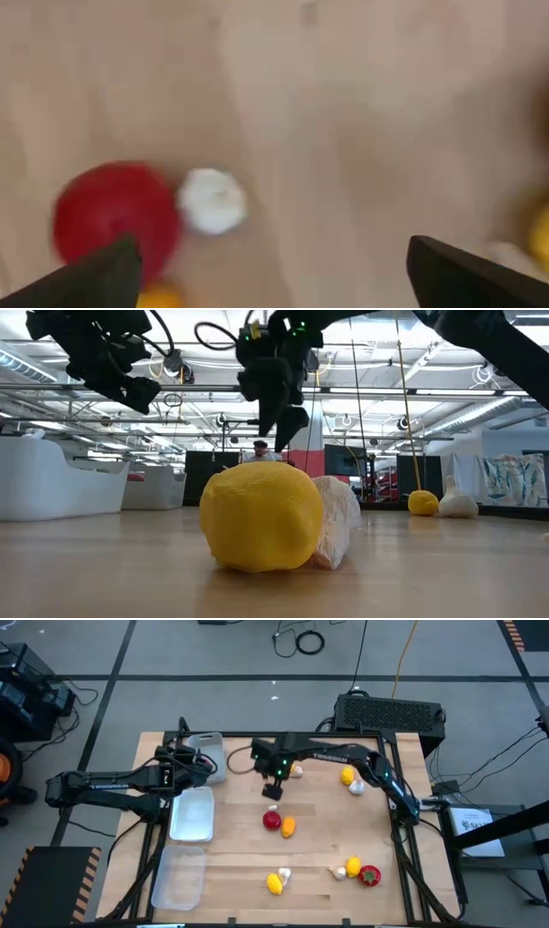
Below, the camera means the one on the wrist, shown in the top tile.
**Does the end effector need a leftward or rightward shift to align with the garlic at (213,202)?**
Left

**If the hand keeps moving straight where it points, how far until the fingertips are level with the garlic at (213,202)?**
88 millimeters

